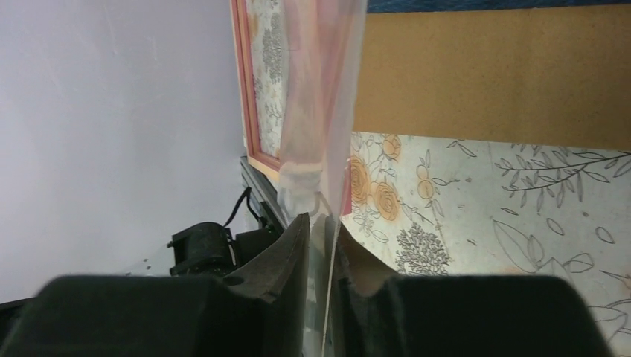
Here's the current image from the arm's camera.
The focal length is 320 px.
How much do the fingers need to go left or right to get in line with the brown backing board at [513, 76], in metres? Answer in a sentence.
Compared with the fingertips, the brown backing board at [513, 76] sits off to the side by 0.076 m to the right.
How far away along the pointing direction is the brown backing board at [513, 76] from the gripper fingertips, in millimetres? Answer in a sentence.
The along-axis distance from the fingertips to the brown backing board at [513, 76] works out to 29 mm.
